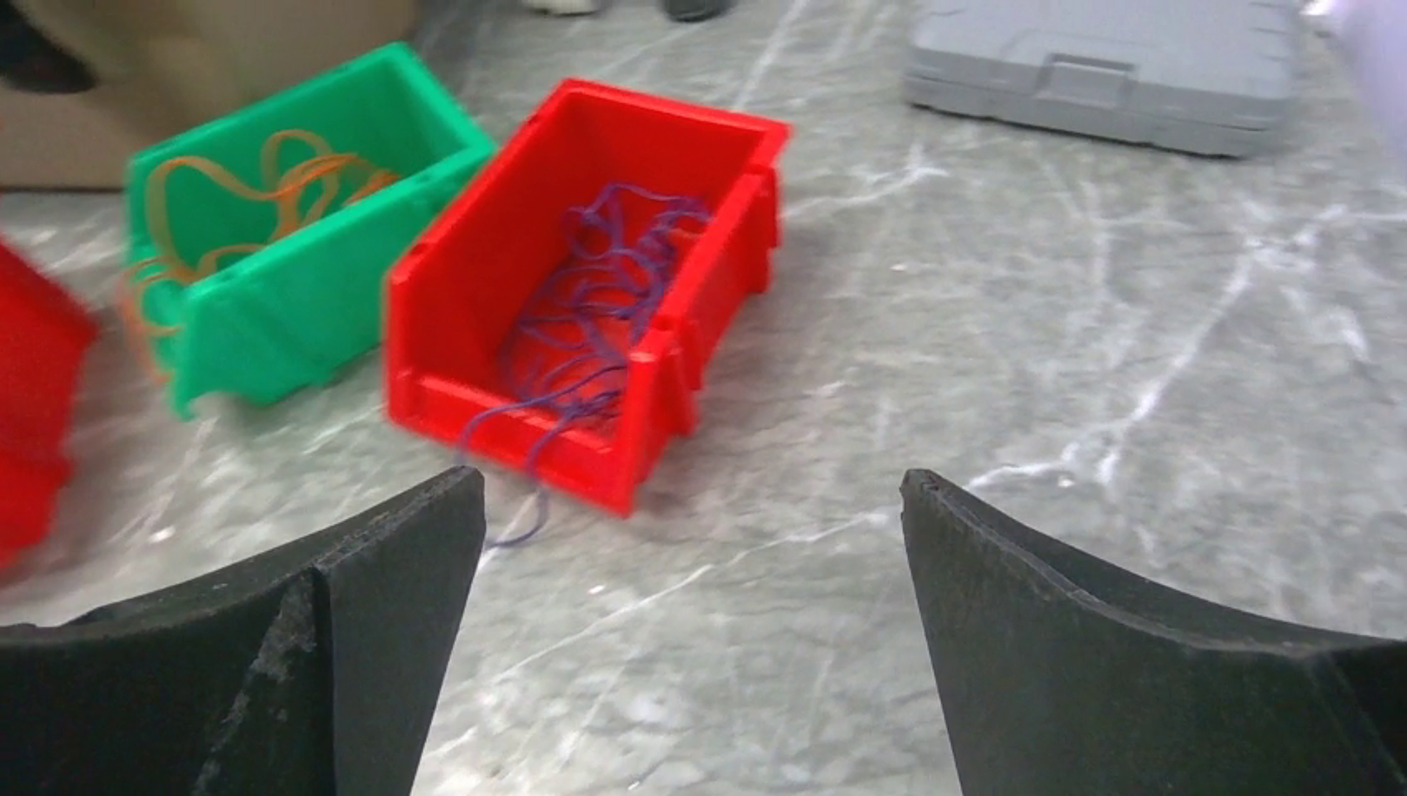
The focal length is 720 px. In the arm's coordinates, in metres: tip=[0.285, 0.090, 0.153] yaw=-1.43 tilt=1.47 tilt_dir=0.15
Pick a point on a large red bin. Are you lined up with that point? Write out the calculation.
Large red bin: pixel (608, 133)
Where the gripper would land if it went straight down: (735, 665)
Gap right in the image: about -0.056 m
Gap up in the image: about 0.238 m
Image right, in the arm's axes = (cos(yaw), sin(yaw)) = (cos(-1.43), sin(-1.43)) = (0.140, -0.990)
Image up, in the arm's axes = (-sin(yaw), cos(yaw)) = (0.990, 0.140)
Move = gap right * image right + gap up * image up = -0.056 * (0.140, -0.990) + 0.238 * (0.990, 0.140) = (0.228, 0.089) m
New position = tip + move = (0.285, 0.090) + (0.228, 0.089) = (0.513, 0.179) m
Length of the move = sqrt(0.228^2 + 0.089^2) = 0.245 m
Lined up (within 0.02 m)? 0.245 >= 0.02, so no
